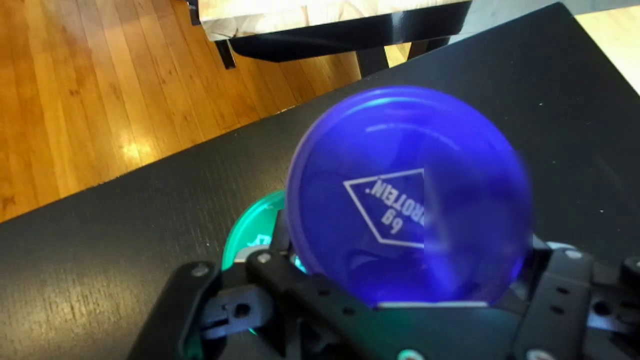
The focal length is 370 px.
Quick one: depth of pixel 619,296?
That's 11.1 centimeters.
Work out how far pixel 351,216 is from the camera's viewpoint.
Depth: 14.2 centimeters.
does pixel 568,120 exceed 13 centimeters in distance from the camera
yes
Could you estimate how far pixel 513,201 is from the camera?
14.1 centimeters, roughly.
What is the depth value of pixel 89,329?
Maybe 25.5 centimeters.
